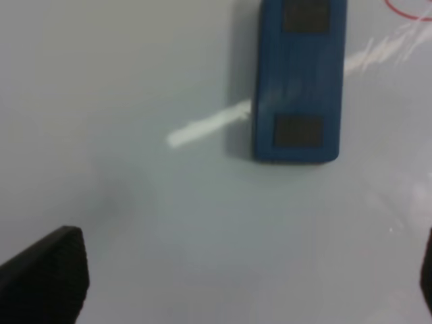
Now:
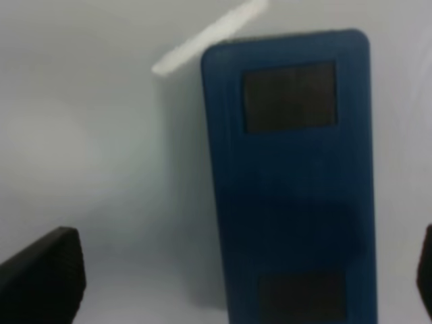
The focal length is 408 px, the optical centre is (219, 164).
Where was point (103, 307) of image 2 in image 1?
[176, 163]
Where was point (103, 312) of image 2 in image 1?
[175, 167]
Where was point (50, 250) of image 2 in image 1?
on the gripper
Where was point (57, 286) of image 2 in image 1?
on the gripper
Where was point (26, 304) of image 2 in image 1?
on the gripper
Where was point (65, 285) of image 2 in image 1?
on the gripper
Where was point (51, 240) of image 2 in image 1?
on the gripper
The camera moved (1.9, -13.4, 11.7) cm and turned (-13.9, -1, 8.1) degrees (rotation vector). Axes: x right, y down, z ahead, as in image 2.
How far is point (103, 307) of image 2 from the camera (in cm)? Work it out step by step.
In image 1: (176, 163)
Lens distortion: small
Without the rotation = (176, 163) rotated by (13.9, 1, -8.1) degrees = (175, 68)
Parallax in y = 68 − 307 = -239 px
Pixels from centre = 68 − 164 = -96 px
Depth = (focal length × move down − pixels from centre × move ahead) / parallax = (408 × (-13.4) − (-96) × 11.7) / (-239) = (-5467.2 − (-1123.2)) / (-239) = -4344 / (-239) = 18.2 cm
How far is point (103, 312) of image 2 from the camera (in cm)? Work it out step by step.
In image 1: (175, 167)
Lens distortion: small
Without the rotation = (175, 167) rotated by (13.9, 1, -8.1) degrees = (175, 73)
Parallax in y = 73 − 312 = -239 px
Pixels from centre = 73 − 164 = -91 px
Depth = (focal length × move down − pixels from centre × move ahead) / parallax = (408 × (-13.4) − (-91) × 11.7) / (-239) = (-5467.2 − (-1064.7)) / (-239) = -4402.5 / (-239) = 18.4 cm
